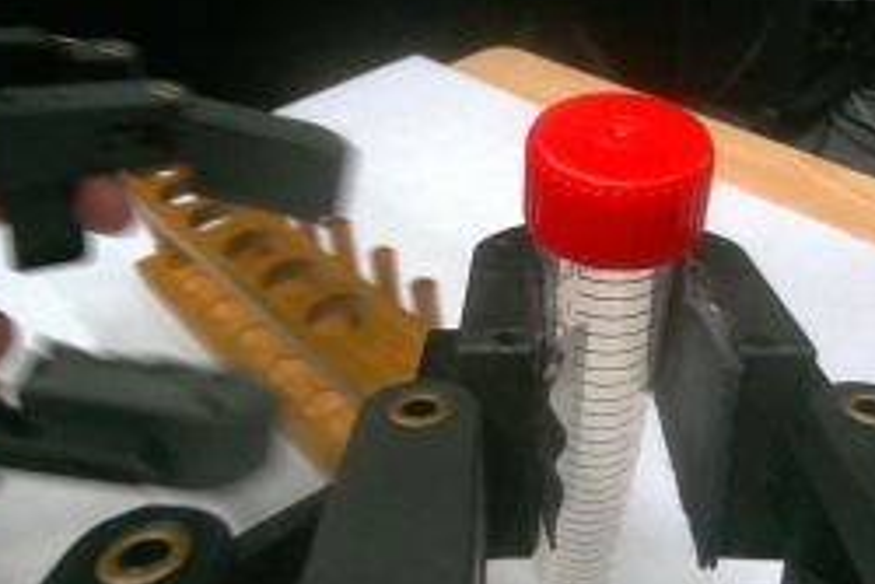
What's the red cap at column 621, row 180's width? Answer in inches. approx. 0.7in
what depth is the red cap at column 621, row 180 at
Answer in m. approx. 0.073m
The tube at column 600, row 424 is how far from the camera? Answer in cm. approx. 9.3cm
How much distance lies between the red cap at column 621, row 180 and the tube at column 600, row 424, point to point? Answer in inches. approx. 1.4in
